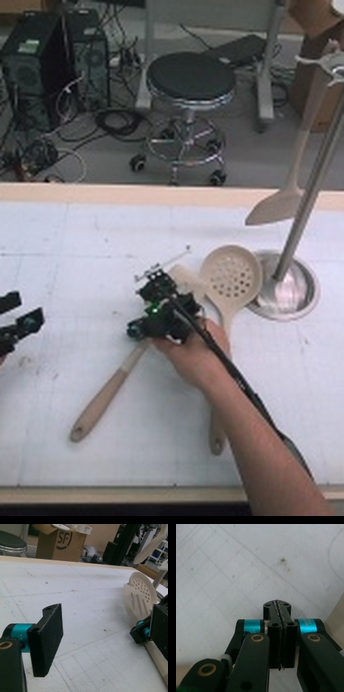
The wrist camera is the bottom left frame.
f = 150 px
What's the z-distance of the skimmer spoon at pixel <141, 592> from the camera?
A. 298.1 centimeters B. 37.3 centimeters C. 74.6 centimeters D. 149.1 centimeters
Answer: B. 37.3 centimeters
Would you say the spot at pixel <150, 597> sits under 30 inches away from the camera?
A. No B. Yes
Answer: B. Yes
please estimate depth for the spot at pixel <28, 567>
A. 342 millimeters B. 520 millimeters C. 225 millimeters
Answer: A. 342 millimeters
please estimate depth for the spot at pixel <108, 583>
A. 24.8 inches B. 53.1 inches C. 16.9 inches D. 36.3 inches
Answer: C. 16.9 inches
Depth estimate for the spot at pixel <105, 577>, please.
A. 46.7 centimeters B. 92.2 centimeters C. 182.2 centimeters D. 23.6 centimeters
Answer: A. 46.7 centimeters
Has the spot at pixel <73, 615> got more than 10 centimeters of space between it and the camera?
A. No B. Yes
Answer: B. Yes
